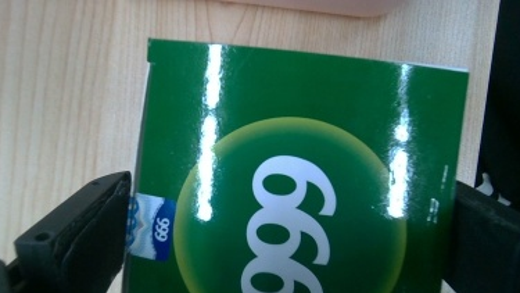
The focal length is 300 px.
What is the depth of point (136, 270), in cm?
6.6
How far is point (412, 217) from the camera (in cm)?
6.3
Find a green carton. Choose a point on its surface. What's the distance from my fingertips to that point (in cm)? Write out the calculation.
Where the fingertips would meet: at (265, 184), depth ≈ 11.2 cm
Green carton: at (291, 139), depth ≈ 7.0 cm
Forward = object depth − fingertip depth = 7.0 − 11.2 = -4.2 cm
Right of the fingertips ≈ 0.2 cm
Down from the fingertips ≈ -1.3 cm
Straight-line distance = √(forward² + right² + down²) = √((-4.2)² + 0.2² + (-1.3)²) = 4.4 cm
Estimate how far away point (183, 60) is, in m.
0.07
